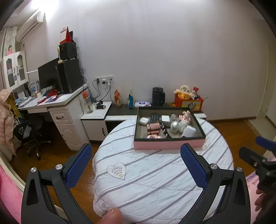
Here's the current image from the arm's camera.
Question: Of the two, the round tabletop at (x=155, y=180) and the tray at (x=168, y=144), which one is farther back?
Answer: the tray

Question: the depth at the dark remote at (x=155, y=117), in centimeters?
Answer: 52.7 cm

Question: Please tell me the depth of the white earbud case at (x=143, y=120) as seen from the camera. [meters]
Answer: 0.508 m

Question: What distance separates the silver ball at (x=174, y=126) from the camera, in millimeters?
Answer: 435 mm

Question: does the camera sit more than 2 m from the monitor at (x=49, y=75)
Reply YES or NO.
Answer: NO

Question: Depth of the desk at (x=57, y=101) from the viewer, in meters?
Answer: 0.837 m

